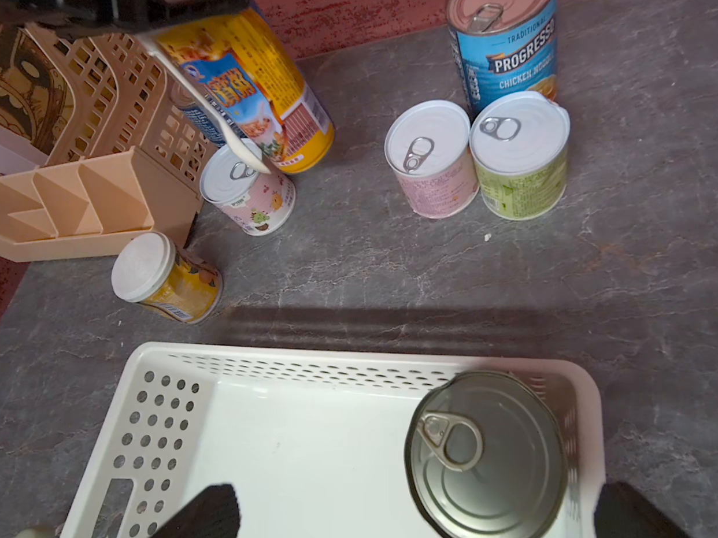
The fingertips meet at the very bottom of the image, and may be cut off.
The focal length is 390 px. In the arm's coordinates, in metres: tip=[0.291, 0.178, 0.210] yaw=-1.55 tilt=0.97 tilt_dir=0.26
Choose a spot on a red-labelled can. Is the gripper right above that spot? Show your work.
Red-labelled can: pixel (487, 463)
Where the gripper would land: (480, 503)
Offset right in the image ≈ 0.004 m
Offset up in the image ≈ 0.015 m
Image right, in the arm's axes = (cos(yaw), sin(yaw)) = (cos(-1.55), sin(-1.55)) = (0.021, -1.000)
Image up, in the arm's axes = (-sin(yaw), cos(yaw)) = (1.000, 0.021)
Move = offset right × image right + offset up × image up = 0.004 × (0.021, -1.000) + 0.015 × (1.000, 0.021) = (0.015, -0.004) m
Goal = tip + move = (0.291, 0.178) + (0.015, -0.004) = (0.306, 0.174) m
Distance to move = √(0.015² + (-0.004)²) = 0.016 m
Lined up (within 0.02 m)? 0.016 < 0.02, so yes
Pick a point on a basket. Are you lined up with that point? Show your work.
Basket: pixel (155, 427)
Where the gripper would land: (480, 503)
Offset right in the image ≈ -0.271 m
Offset up in the image ≈ 0.049 m
Image right, in the arm's axes = (cos(yaw), sin(yaw)) = (cos(-1.55), sin(-1.55)) = (0.021, -1.000)
Image up, in the arm's axes = (-sin(yaw), cos(yaw)) = (1.000, 0.021)
Move = offset right × image right + offset up × image up = -0.271 × (0.021, -1.000) + 0.049 × (1.000, 0.021) = (0.043, 0.272) m
Goal = tip + move = (0.291, 0.178) + (0.043, 0.272) = (0.334, 0.450) m
Distance to move = √(0.043² + 0.272²) = 0.275 m
Lined up (within 0.02 m)? 0.275 ≥ 0.02, so no
